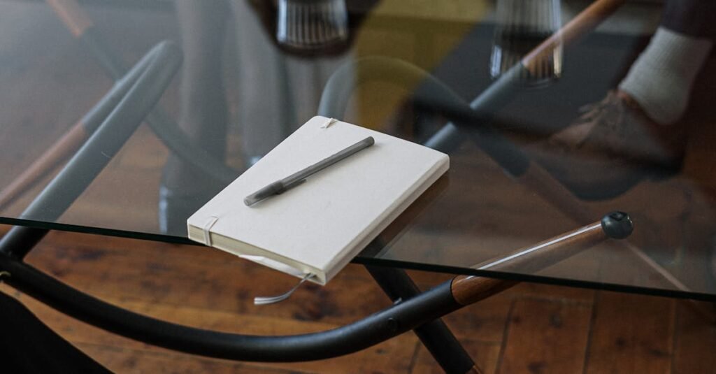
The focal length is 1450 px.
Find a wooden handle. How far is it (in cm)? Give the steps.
Position in the image: (539, 256)
Opposite edges: (453, 293), (629, 218)
Size in the image = √((629 - 453)² + (293 - 218)²) = 191 px
Actual size ≈ 17.7 cm
Depth = focal length × actual size / size in the image = 1450 × 17.7 / 191 = 134.4 cm
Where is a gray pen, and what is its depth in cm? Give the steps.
Position in the image: (305, 173)
Opposite edges: (245, 203), (374, 139)
Size in the image = √((374 - 245)² + (203 - 139)²) = 144 px
Actual size ≈ 13.6 cm
Depth = focal length × actual size / size in the image = 1450 × 13.6 / 144 = 136.9 cm
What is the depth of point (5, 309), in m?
1.45
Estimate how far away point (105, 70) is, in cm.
169.9
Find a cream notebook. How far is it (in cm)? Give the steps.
Position in the image: (318, 200)
Opposite edges: (193, 239), (447, 155)
Size in the image = √((447 - 193)² + (239 - 155)²) = 268 px
Actual size ≈ 24.7 cm
Depth = focal length × actual size / size in the image = 1450 × 24.7 / 268 = 133.6 cm
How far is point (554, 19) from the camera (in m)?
1.81
